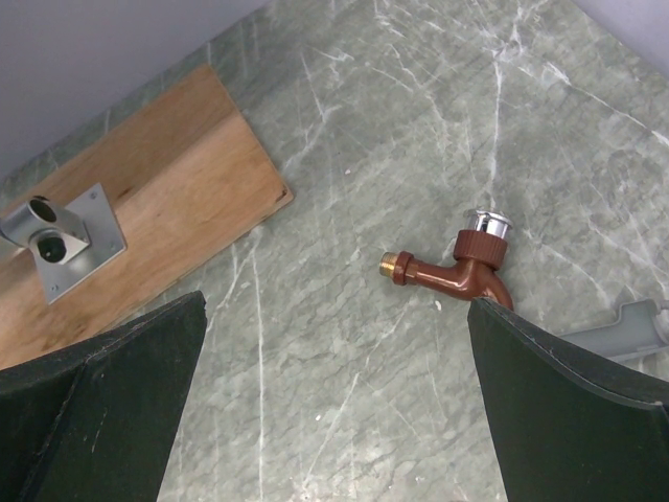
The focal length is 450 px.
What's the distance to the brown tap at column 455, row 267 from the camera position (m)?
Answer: It's about 0.34 m away.
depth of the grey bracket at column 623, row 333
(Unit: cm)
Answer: Roughly 30 cm from the viewpoint.
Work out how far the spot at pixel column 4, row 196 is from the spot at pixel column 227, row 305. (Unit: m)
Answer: Just about 0.36 m.
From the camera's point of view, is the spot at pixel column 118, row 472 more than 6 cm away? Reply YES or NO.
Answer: YES
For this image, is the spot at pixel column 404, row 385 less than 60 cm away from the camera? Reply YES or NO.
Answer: YES
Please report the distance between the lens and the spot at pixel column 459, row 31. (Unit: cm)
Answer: I'd estimate 44 cm.
